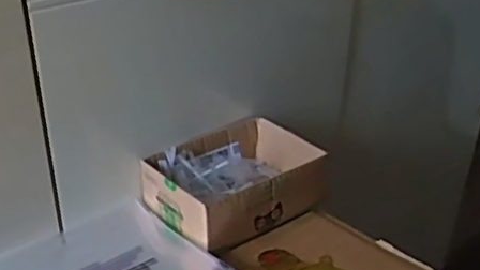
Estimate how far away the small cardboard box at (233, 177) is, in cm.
74.1
